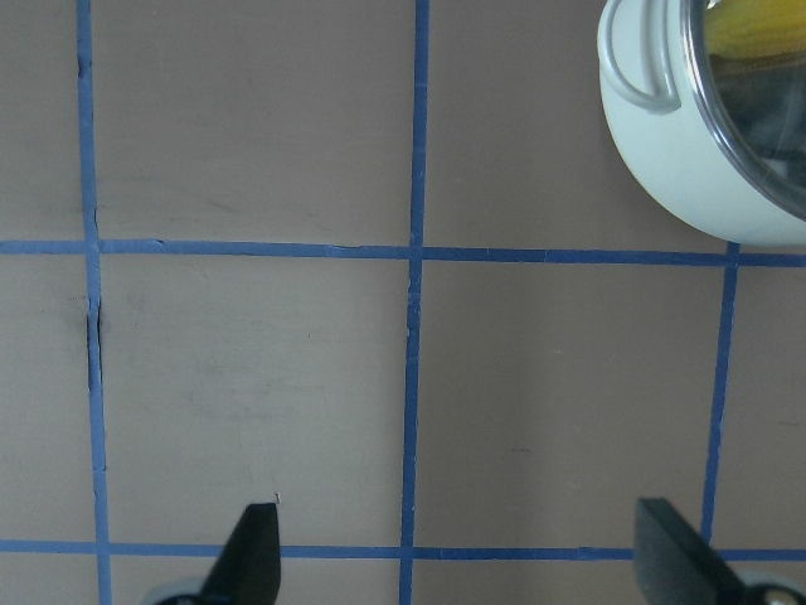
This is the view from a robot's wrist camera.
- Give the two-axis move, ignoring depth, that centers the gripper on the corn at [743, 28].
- 18.9 cm right; 20.2 cm up
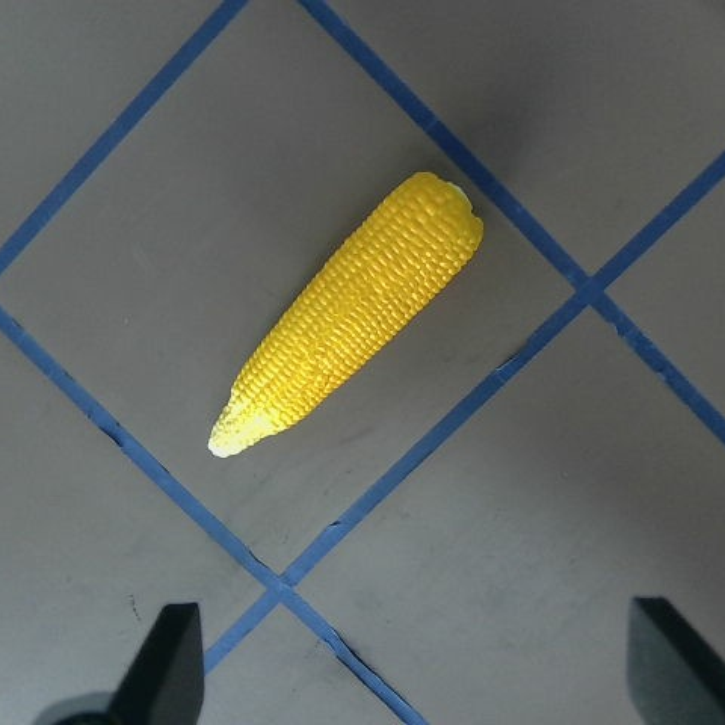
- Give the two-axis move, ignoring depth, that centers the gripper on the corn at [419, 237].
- 1.8 cm right; 9.9 cm up
